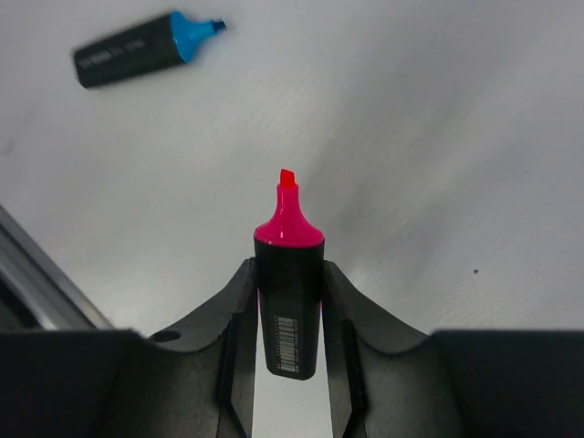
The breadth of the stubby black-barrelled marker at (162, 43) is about 0.03 metres.
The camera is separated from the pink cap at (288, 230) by 0.13 metres.
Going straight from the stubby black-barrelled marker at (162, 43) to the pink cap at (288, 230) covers 0.14 metres.
